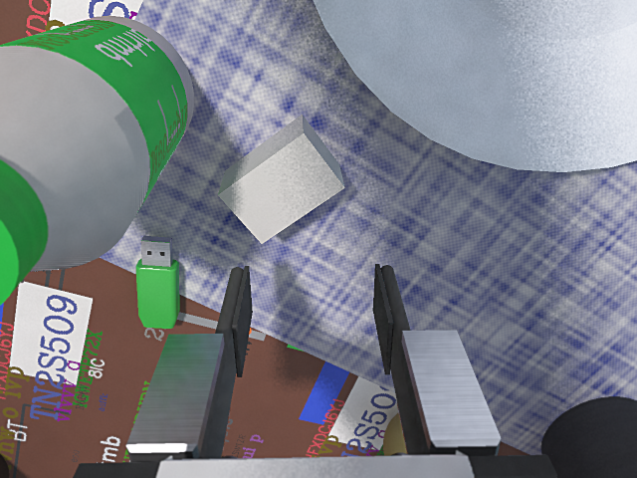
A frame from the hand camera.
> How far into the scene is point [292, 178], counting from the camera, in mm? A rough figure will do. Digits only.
188
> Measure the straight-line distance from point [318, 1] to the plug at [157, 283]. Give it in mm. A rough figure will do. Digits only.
131
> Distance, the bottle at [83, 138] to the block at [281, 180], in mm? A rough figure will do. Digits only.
85
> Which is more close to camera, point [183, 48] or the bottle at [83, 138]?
bottle at [83, 138]
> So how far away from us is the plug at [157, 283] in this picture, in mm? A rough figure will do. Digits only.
224
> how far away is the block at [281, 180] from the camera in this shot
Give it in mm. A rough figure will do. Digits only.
188
